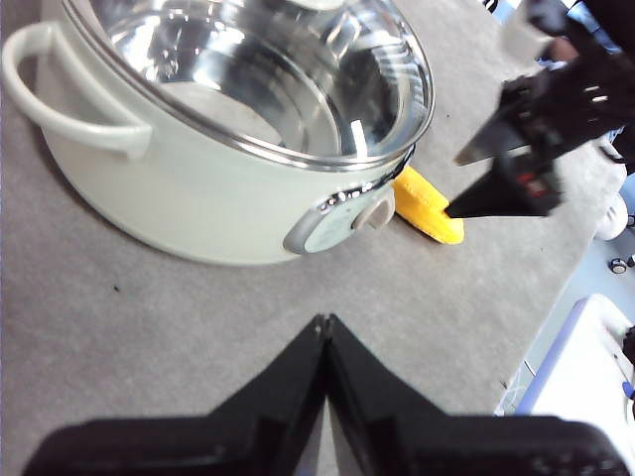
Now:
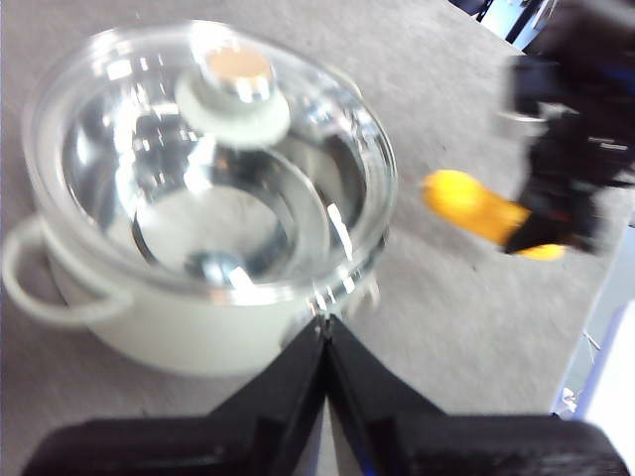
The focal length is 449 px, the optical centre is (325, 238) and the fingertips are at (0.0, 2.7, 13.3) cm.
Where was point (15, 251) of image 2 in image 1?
[21, 41]
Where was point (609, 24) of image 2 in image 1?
out of view
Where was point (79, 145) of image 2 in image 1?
out of view
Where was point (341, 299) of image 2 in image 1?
[362, 198]
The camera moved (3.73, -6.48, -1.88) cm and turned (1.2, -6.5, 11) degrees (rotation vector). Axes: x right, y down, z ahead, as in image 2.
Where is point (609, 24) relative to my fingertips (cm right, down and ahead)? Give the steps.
Match in image 1: out of view, so can't triangulate
Estimated depth ≈ 27.0 cm
Right of the camera = (x - centre x) * depth / focal length = (609 - 325) * 27.0 / 449 = 17.1 cm
Down from the camera = (y - centre y) * depth / focal length = (24 - 238) * 27.0 / 449 = -12.9 cm
Offset = (right, down, depth) - fingertips = (17.1, -12.9, 27.0) - (0.0, 2.7, 13.3) = (17.1, -15.6, 13.7) cm
Between the fingers? no
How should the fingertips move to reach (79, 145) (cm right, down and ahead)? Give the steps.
Match in image 1: out of view, so can't triangulate
Estimated depth ≈ 30.3 cm
Right of the camera ≈ -16.4 cm
Down from the camera ≈ -6.3 cm
Offset = (right, down, depth) - fingertips = (-16.4, -6.3, 30.3) - (0.0, 2.7, 13.3) = (-16.4, -9.0, 17.0) cm
Between the fingers? no
